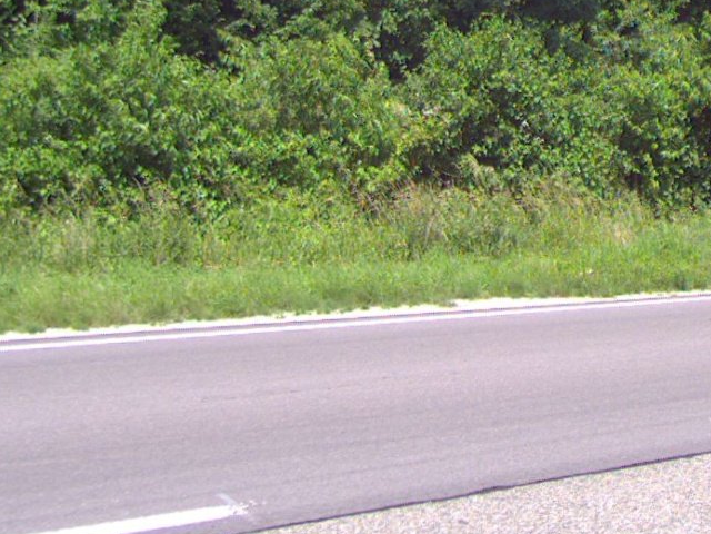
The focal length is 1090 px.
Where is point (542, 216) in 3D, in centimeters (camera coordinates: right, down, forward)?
(228, -59, 1318)

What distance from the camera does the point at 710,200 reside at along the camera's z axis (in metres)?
18.0

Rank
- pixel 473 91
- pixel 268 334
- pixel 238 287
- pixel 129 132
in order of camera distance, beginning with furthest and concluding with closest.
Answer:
pixel 473 91, pixel 129 132, pixel 238 287, pixel 268 334

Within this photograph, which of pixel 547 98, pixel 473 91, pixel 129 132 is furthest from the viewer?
pixel 547 98

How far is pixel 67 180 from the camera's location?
43.1 ft

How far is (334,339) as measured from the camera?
7892mm

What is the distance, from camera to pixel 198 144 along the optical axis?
45.1 ft

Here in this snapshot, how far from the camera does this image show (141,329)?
26.3 ft

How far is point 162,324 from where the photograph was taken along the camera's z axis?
845cm

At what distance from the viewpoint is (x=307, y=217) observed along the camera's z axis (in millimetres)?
12551

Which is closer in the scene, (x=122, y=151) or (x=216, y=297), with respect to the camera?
(x=216, y=297)

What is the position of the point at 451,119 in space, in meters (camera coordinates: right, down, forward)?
(1.40, -2.05, 15.62)

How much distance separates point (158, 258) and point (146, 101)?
11.4ft

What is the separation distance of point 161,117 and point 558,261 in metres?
5.52

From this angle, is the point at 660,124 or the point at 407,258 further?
the point at 660,124

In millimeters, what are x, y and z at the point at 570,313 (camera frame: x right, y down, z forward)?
(1808, 369, 9166)

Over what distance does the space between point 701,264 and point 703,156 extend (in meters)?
6.50

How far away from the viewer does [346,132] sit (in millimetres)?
15138

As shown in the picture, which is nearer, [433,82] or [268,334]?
[268,334]

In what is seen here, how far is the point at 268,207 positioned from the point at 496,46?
432 centimetres

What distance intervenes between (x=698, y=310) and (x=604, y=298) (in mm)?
985

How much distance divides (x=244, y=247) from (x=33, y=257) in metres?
2.22

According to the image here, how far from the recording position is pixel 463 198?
12866 millimetres
